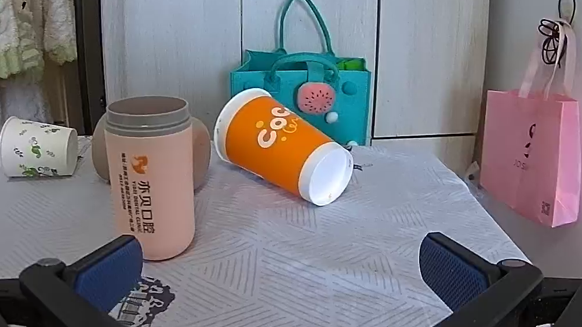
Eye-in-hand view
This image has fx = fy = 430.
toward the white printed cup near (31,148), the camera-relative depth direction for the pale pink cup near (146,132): farther
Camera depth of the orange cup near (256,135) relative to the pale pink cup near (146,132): farther.
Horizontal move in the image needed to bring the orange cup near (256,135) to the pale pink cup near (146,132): left.
